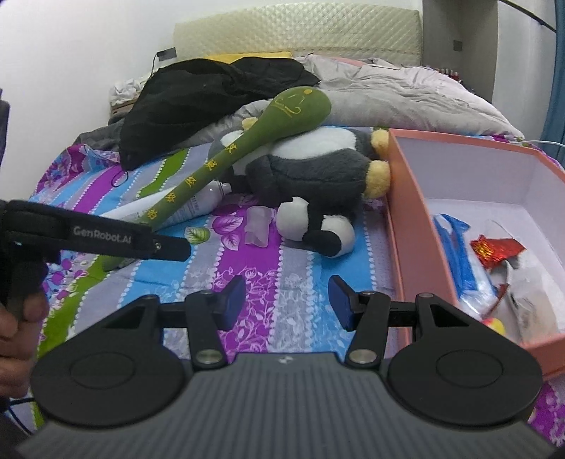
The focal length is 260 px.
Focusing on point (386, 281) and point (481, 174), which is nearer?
point (386, 281)

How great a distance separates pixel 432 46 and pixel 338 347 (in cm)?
214.7

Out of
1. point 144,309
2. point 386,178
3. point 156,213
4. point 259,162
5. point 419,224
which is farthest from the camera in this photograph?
point 259,162

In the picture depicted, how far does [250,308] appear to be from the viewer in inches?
10.56

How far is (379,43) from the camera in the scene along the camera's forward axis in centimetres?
147.9

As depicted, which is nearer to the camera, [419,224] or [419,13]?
[419,224]

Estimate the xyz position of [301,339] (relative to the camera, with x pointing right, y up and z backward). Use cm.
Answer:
(1.3, -11.5, -23.1)

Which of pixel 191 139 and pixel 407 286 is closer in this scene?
pixel 407 286

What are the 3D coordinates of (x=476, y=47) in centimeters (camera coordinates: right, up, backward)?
(139.1, 125.4, -122.8)

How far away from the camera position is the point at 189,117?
56.8 cm

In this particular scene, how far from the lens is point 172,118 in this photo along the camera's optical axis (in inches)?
21.73

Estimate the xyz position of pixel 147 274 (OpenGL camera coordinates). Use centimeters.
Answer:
(-18.8, -7.5, -31.3)

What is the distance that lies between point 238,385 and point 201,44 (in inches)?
81.97

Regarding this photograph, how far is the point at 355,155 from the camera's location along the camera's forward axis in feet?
1.10

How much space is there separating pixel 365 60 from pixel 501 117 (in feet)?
2.44

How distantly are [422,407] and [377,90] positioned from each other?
2.405ft

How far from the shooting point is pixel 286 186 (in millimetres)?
362

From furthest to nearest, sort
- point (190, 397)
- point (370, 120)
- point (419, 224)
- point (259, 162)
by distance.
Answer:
point (370, 120), point (259, 162), point (419, 224), point (190, 397)

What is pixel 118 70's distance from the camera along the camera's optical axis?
141.3cm

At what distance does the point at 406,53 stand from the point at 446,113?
4.408 ft

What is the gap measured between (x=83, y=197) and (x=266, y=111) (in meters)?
0.49

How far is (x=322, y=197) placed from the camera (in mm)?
336

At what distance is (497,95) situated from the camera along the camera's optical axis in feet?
4.05
